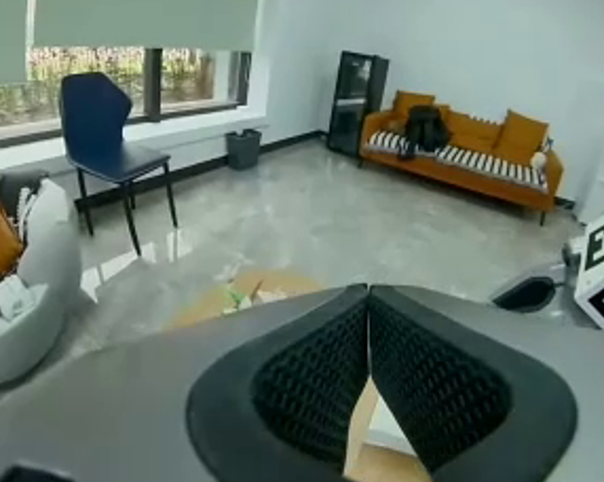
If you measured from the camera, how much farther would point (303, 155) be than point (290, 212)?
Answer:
3.0 feet
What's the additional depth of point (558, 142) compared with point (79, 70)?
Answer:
1.9 feet
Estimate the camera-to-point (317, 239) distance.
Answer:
6.5 feet
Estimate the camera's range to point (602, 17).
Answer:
5.0 feet
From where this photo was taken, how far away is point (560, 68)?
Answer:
6.4 feet
